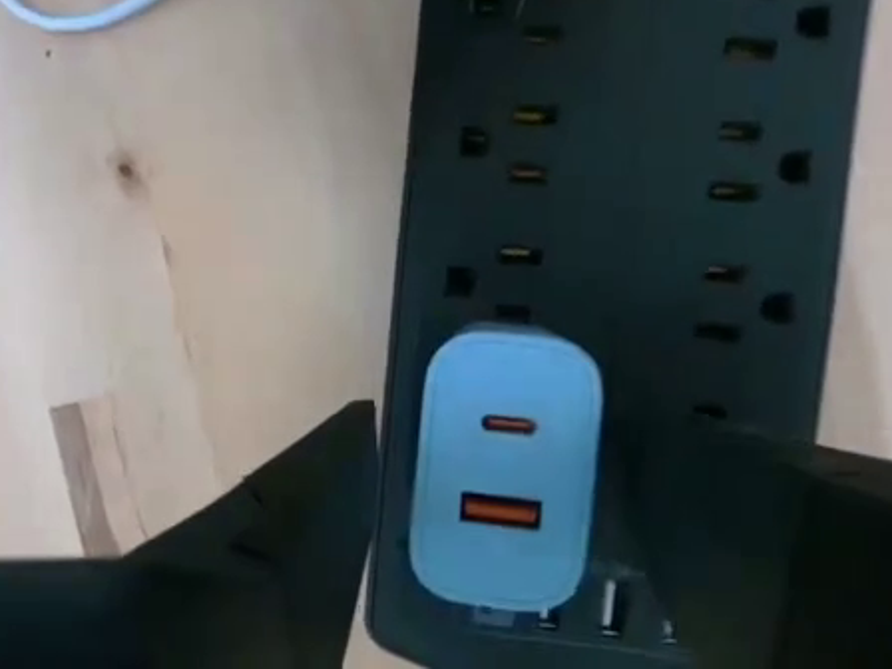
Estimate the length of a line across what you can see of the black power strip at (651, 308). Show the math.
True size ≈ 9.6 cm
Edge pixels: (398, 286), (828, 325)
Size in pixels = √((828 - 398)² + (325 - 286)²) = 432 px
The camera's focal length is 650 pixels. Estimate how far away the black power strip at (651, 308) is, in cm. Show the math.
Depth = focal length × true size / size in pixels = 650 × 9.6 / 432 = 14.4 cm
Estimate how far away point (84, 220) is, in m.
0.177
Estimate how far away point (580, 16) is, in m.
0.144
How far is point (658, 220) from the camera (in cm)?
14.4
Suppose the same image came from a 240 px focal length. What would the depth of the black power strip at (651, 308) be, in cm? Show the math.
Depth = focal length × true size / size in pixels = 240 × 9.6 / 432 = 5.3 cm
